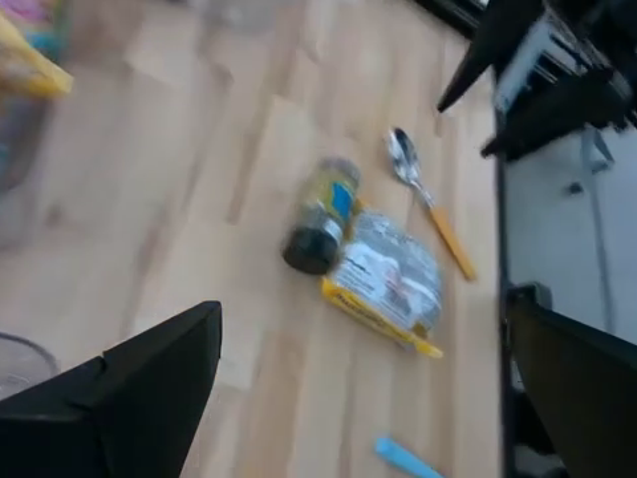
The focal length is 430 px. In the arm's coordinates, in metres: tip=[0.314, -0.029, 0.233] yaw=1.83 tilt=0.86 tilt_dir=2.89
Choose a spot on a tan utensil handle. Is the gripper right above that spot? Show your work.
Tan utensil handle: pixel (437, 213)
Spot straight below the gripper: (180, 378)
Gap right in the image ≈ 0.261 m
Gap up in the image ≈ 0.187 m
Image right, in the arm's axes = (cos(yaw), sin(yaw)) = (cos(1.83), sin(1.83)) = (-0.256, 0.967)
Image up, in the arm's axes = (-sin(yaw), cos(yaw)) = (-0.967, -0.256)
Move = gap right * image right + gap up * image up = 0.261 * (-0.256, 0.967) + 0.187 * (-0.967, -0.256) = (-0.248, 0.205) m
Target = tip + move = (0.314, -0.029) + (-0.248, 0.205) = (0.066, 0.176) m
Distance to move = sqrt((-0.248)^2 + 0.205^2) = 0.322 m
Lined up (within 0.02 m)? 0.322 >= 0.02, so no
